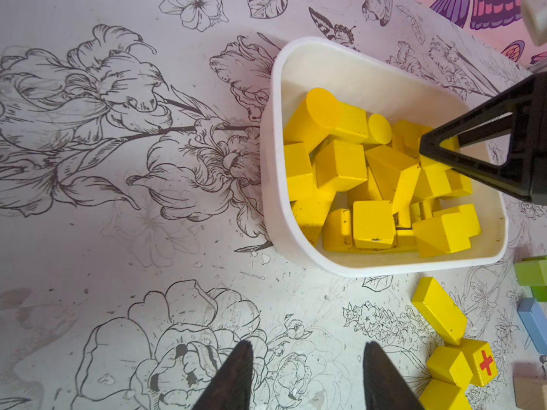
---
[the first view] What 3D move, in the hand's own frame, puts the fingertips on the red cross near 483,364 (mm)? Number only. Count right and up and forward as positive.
163, -146, 94

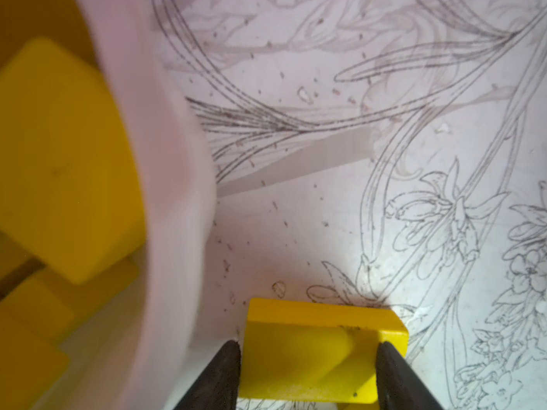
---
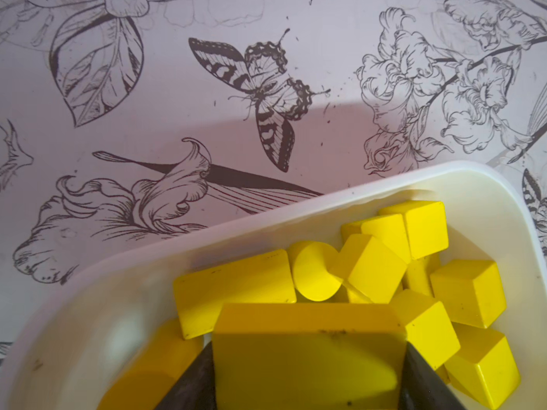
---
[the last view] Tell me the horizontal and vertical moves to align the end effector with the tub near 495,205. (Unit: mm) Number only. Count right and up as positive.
108, 21

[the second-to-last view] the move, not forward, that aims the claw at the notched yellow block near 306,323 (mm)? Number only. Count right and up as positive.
-2, 13

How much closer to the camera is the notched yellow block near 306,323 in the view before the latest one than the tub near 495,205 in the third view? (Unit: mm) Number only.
60

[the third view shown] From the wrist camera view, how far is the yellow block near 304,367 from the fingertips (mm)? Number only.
17

